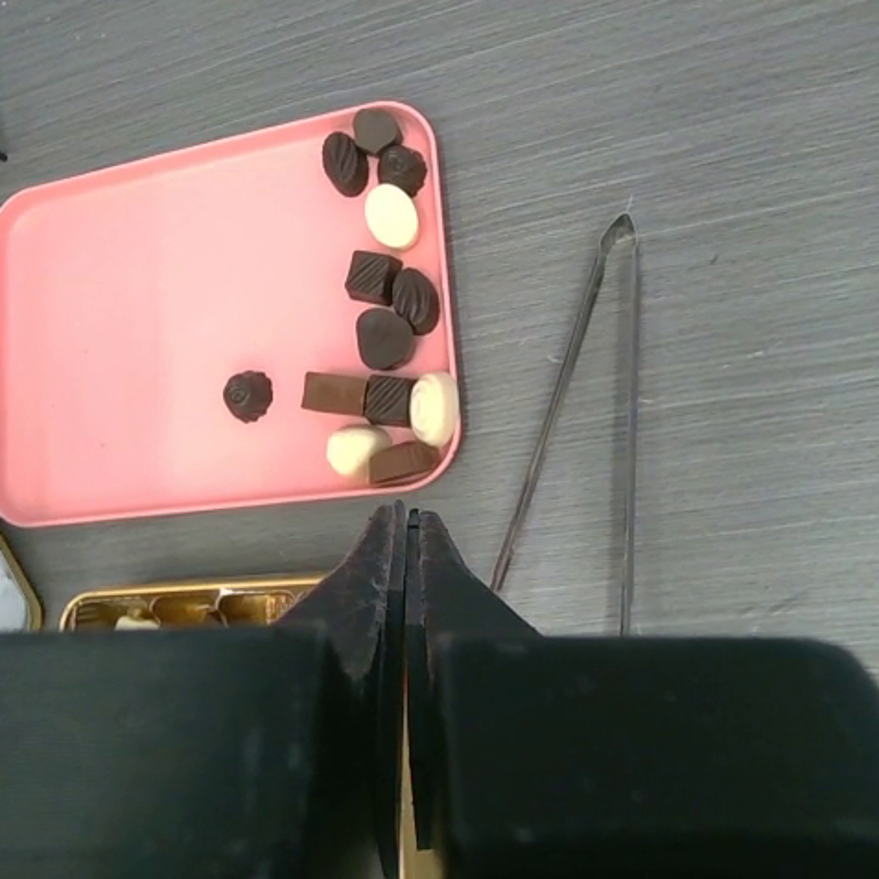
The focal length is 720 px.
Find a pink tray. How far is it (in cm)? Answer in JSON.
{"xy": [155, 279], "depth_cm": 44.4}
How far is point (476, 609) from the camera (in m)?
0.090
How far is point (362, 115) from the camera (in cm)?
40.2
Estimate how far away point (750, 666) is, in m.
0.033
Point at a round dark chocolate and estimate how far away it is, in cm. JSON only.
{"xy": [386, 334], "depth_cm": 38.2}
